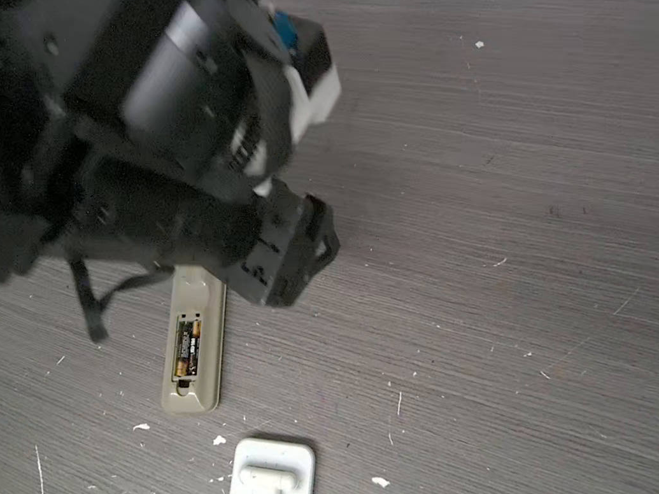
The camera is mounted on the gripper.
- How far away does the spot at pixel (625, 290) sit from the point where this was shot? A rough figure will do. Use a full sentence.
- The estimated depth of the spot at pixel (625, 290) from the camera is 34 centimeters.
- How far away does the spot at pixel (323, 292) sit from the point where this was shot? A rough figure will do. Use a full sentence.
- The estimated depth of the spot at pixel (323, 292) from the camera is 38 centimeters.
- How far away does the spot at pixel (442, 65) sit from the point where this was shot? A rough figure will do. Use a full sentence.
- The estimated depth of the spot at pixel (442, 65) from the camera is 44 centimeters.
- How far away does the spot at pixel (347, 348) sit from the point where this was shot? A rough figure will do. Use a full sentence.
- The estimated depth of the spot at pixel (347, 348) from the camera is 36 centimeters.
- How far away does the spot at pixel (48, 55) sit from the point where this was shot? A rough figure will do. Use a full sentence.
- The estimated depth of the spot at pixel (48, 55) from the camera is 14 centimeters.
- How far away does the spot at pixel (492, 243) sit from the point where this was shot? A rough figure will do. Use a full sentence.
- The estimated depth of the spot at pixel (492, 243) from the camera is 37 centimeters.
